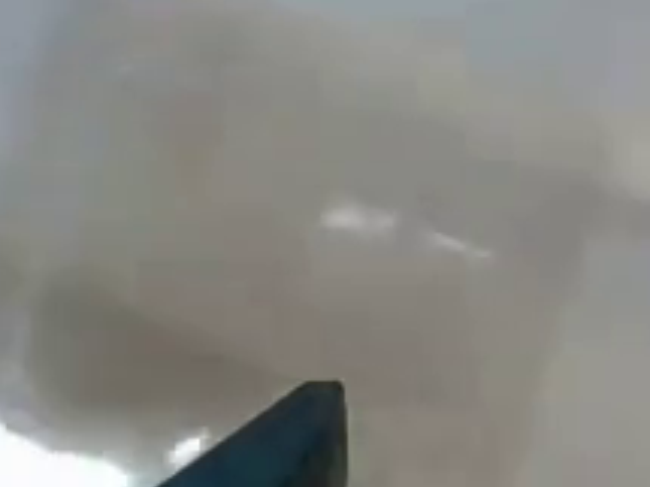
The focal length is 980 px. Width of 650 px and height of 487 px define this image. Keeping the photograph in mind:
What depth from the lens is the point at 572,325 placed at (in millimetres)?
247

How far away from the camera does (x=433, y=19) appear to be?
245mm

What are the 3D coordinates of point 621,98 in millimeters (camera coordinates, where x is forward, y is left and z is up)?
(249, -77, 38)

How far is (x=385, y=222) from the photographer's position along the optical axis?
243 millimetres

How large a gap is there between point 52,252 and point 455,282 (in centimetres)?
9.5

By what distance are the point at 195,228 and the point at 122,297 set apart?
2.3cm

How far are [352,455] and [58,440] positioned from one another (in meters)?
0.068

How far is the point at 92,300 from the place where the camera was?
23.7 cm

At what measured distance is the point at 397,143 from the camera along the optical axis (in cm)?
24.4

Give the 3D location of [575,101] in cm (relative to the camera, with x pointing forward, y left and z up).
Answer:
(24.8, -6.5, 3.7)

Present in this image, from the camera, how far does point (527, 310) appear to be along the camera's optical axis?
24.6 centimetres

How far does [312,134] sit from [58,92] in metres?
0.059

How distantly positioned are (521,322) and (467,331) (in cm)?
1.4

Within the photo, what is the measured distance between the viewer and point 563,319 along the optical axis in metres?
0.247

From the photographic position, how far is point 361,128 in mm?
243

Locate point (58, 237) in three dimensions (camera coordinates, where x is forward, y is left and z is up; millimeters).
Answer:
(237, 60, 1)

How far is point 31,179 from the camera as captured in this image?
0.236m
